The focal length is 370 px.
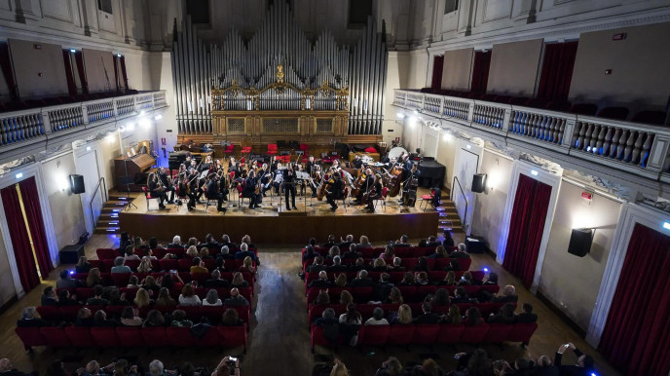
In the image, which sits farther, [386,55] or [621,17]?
[386,55]

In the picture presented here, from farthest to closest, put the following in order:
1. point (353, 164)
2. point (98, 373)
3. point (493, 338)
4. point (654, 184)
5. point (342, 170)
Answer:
1. point (353, 164)
2. point (342, 170)
3. point (493, 338)
4. point (654, 184)
5. point (98, 373)

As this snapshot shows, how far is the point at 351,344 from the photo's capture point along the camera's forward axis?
296 inches

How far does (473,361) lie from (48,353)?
26.8 feet

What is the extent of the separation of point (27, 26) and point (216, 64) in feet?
31.0

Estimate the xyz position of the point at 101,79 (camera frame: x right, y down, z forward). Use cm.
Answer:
(-949, -441, 1394)

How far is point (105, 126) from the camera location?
12.2 meters

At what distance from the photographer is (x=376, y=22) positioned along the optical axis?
796 inches

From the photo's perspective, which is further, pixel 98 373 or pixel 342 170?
pixel 342 170

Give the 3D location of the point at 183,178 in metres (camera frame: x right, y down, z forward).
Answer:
(-5.38, -0.33, 12.54)

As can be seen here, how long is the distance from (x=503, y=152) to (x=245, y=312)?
28.3ft

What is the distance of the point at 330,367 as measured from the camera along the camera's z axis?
6638 mm

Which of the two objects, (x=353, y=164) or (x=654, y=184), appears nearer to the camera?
(x=654, y=184)

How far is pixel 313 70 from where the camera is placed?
19154mm

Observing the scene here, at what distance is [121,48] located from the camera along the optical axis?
613 inches

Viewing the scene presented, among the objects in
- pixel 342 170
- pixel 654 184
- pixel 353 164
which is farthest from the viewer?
pixel 353 164

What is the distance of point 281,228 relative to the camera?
12.4 metres

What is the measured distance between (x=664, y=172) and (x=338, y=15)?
17.3 metres

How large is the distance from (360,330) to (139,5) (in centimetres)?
1902

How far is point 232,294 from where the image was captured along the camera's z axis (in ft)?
25.1

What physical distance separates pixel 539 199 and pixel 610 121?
3388mm

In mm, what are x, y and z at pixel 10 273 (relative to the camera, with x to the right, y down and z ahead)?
(-8240, 2162, 8550)

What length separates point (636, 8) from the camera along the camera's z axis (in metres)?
7.94
